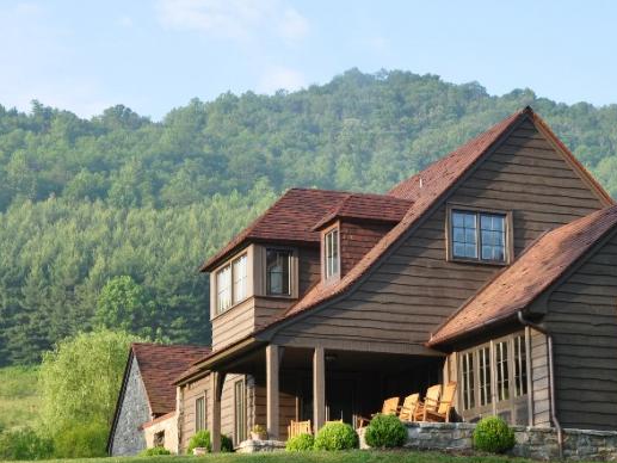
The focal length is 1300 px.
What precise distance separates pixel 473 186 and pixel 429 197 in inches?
46.8

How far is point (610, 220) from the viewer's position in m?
28.4

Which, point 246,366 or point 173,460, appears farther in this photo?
point 246,366

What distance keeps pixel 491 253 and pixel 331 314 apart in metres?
4.57

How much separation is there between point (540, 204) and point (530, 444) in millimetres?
7479

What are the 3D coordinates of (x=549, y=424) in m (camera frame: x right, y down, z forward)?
(4.86, 3.89, 26.54)

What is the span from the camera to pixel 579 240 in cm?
2886

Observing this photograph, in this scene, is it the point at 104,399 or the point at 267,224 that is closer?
the point at 267,224

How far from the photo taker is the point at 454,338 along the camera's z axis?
28932mm

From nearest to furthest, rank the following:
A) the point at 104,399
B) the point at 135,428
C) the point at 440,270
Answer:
the point at 440,270 → the point at 135,428 → the point at 104,399

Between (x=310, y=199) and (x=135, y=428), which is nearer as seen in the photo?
(x=310, y=199)

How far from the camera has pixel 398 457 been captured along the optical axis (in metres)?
24.6

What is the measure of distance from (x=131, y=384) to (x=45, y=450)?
684cm

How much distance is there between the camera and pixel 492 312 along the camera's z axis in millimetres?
28318

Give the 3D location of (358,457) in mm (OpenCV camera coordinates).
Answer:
(944, 4263, 24557)

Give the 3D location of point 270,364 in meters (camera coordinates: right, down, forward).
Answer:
(-0.83, 2.88, 28.18)

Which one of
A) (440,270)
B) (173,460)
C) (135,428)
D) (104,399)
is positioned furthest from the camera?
(104,399)

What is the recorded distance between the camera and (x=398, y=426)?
25.7m

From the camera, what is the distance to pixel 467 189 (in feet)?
102

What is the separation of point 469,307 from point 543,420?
4.14m

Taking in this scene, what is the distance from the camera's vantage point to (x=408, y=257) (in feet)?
99.5

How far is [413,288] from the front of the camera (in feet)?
99.1

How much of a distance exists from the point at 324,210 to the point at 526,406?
30.1 ft
